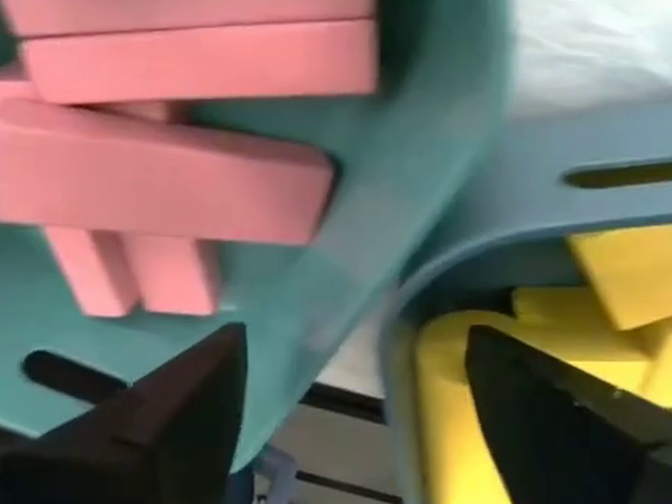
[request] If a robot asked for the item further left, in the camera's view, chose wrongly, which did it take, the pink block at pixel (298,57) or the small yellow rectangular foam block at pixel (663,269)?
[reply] The small yellow rectangular foam block.
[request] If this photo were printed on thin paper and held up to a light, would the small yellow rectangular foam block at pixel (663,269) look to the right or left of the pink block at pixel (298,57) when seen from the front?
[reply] Right.
